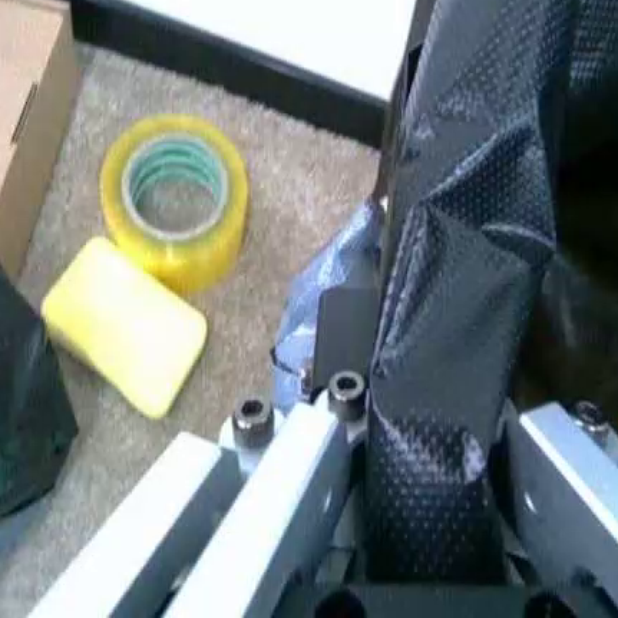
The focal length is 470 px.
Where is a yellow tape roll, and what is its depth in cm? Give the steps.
Pixel: (167, 145)
Opposite edges: (102, 204), (247, 204)
Span in the image = 247 − 102 = 145 px
True span ≈ 11.9 cm
Depth = focal length × true span / span in the image = 470 × 11.9 / 145 = 38.6 cm
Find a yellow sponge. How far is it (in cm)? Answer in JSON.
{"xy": [115, 317], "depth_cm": 36.2}
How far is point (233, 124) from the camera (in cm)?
49.4
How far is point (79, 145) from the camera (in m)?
0.44
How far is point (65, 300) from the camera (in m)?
0.35
